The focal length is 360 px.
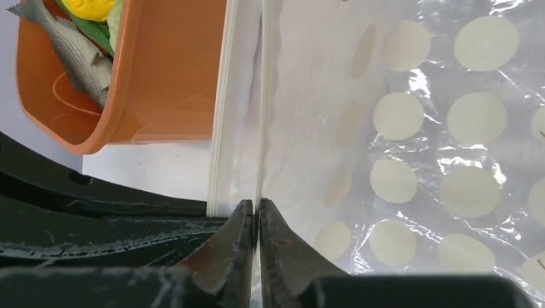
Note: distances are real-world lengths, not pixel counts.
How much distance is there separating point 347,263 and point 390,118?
10.1 centimetres

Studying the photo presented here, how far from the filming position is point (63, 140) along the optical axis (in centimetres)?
32.6

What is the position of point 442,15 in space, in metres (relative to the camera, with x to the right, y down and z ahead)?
(0.102, -0.084, 0.221)

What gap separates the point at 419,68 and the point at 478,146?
0.059m

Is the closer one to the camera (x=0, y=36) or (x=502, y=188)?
(x=502, y=188)

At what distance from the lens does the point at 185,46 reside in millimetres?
309

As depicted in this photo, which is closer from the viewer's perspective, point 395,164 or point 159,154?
point 395,164

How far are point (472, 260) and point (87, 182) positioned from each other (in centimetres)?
21.0

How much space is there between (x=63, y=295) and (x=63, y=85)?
51.6cm

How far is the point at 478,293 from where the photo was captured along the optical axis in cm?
3.2

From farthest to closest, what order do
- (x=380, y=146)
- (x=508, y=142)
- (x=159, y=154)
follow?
(x=159, y=154), (x=380, y=146), (x=508, y=142)

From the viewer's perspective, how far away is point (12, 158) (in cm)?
12.1

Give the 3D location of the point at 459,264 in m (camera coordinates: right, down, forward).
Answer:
(0.111, 0.066, 0.214)

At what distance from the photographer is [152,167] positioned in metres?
0.536

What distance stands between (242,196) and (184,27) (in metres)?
0.197

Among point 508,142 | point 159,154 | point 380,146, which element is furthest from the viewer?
point 159,154

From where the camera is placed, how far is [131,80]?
0.279 meters

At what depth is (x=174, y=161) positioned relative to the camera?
1.637 feet

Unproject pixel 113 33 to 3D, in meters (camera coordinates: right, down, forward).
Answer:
(-0.146, -0.110, 0.320)

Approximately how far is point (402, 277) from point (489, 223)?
0.689ft

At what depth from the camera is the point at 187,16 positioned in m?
0.301

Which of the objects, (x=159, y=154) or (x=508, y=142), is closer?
(x=508, y=142)

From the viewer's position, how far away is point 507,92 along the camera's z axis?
20.2 cm
